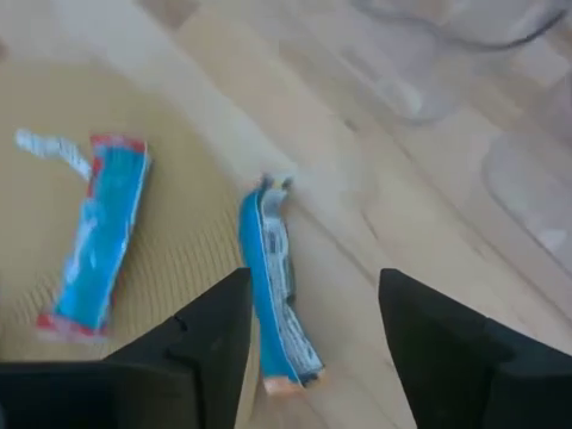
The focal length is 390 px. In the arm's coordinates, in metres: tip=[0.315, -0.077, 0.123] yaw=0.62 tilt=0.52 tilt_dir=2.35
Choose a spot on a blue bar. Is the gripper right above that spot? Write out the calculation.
Blue bar: at (277, 285)
Spot straight below the gripper: (317, 279)
Error right in the picture: about -0.024 m
Error up in the picture: about -0.004 m
Picture right, in the arm's axes = (cos(yaw), sin(yaw)) = (cos(0.62), sin(0.62)) = (0.814, 0.581)
Picture up, in the arm's axes = (-sin(yaw), cos(yaw)) = (-0.581, 0.814)
Move = error right * picture right + error up * picture up = -0.024 * (0.814, 0.581) + (-0.004) * (-0.581, 0.814) = (-0.017, -0.017) m
New position = tip + move = (0.315, -0.077) + (-0.017, -0.017) = (0.298, -0.094) m
Distance to move = sqrt((-0.017)^2 + (-0.017)^2) = 0.024 m
Lined up (within 0.02 m)? 0.024 >= 0.02, so no
